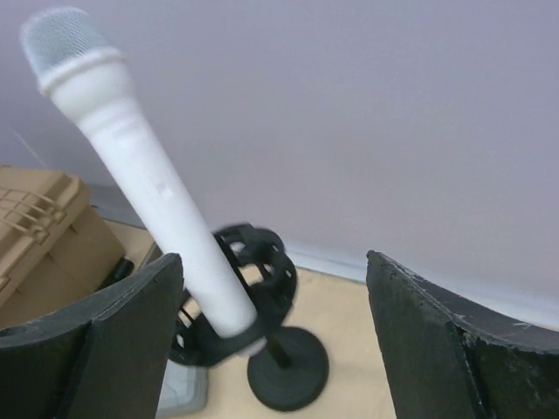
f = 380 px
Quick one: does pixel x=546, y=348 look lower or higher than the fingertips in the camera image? lower
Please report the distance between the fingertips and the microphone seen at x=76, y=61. 15.1 centimetres
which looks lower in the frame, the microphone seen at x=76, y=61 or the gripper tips the gripper tips
